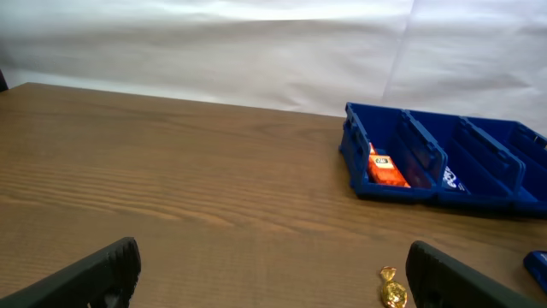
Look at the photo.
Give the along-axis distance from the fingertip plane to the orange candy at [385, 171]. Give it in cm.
27.4 cm
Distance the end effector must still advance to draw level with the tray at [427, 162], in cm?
26.5 cm
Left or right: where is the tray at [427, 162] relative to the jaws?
right
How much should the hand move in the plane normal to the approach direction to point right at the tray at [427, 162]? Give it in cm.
right: 19.6 cm, down: 9.9 cm
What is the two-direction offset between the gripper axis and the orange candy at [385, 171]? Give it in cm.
right: 14.8 cm, down: 11.9 cm
